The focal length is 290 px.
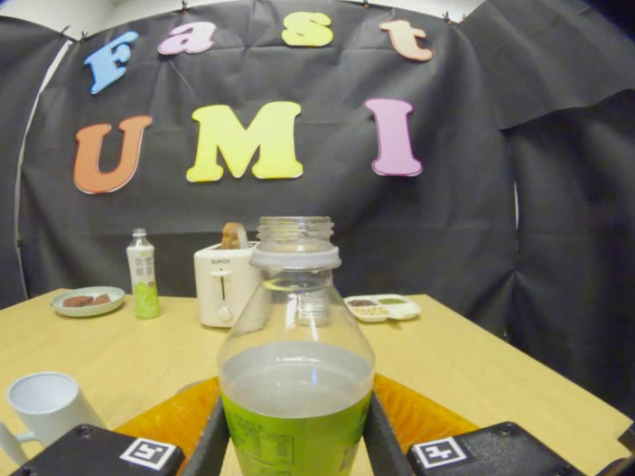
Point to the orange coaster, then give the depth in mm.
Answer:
[423, 419], 84 mm

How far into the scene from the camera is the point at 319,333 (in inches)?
3.78

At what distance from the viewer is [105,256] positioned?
74.8 cm

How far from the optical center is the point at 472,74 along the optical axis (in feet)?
2.713

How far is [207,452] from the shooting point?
2.59 inches

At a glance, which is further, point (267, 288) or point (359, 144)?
point (359, 144)

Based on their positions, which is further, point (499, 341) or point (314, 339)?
point (499, 341)

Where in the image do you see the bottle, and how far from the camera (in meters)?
(294, 379), 0.086 meters

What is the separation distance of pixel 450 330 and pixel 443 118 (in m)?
0.777

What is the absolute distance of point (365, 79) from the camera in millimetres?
828

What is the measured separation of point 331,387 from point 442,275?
86.6cm

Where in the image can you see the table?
(480, 370)

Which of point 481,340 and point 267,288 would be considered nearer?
point 267,288

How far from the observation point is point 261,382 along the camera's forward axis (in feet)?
0.280

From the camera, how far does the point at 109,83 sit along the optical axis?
2.399 feet

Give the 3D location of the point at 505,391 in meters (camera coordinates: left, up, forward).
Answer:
(-0.239, -0.209, 0.251)

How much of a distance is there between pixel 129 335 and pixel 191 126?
71.0 cm

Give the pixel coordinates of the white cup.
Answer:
(47, 406)

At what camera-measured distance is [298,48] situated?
0.812m

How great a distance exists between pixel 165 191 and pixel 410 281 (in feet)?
2.633

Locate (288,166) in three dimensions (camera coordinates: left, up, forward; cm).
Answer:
(8.1, 23.7, 81.6)
